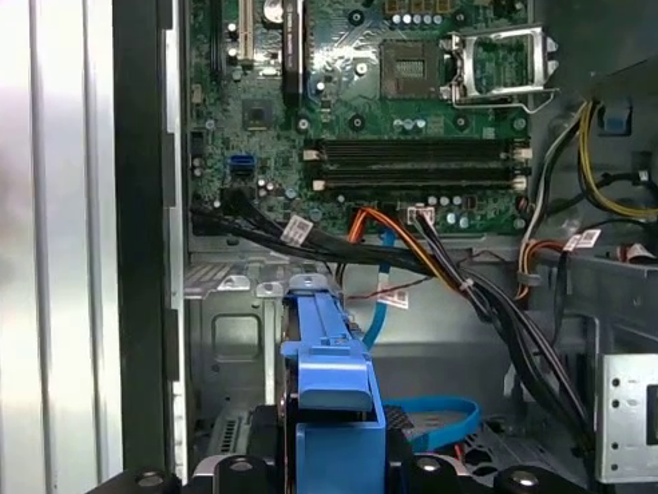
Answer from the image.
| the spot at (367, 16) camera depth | 0.38 metres |
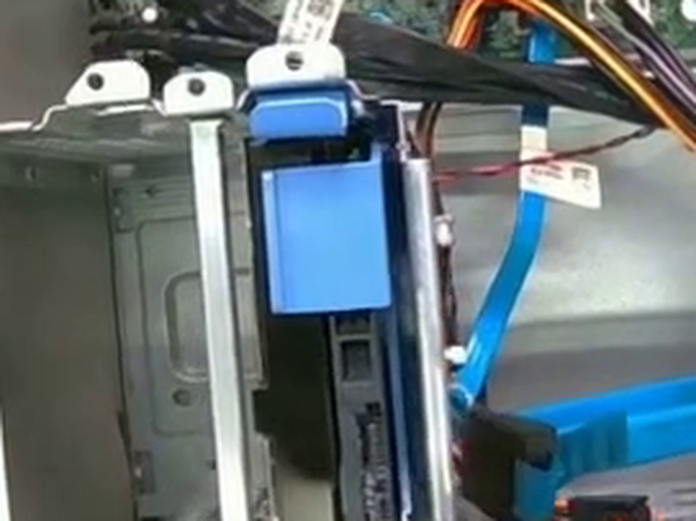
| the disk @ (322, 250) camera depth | 0.18 metres |
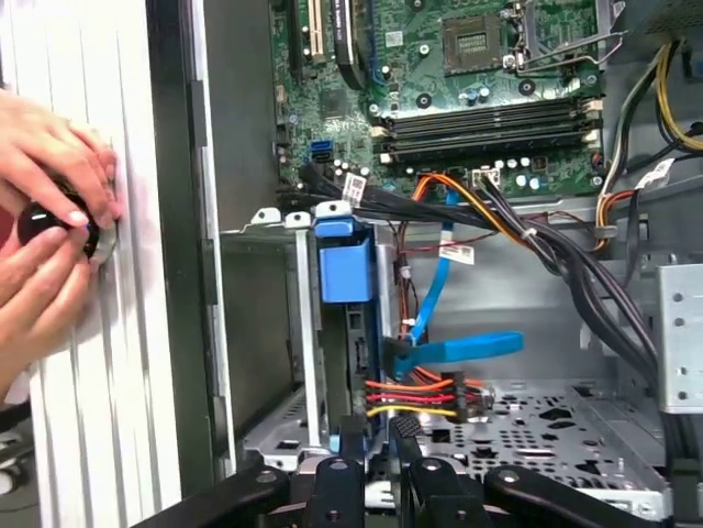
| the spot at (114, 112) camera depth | 0.41 metres |
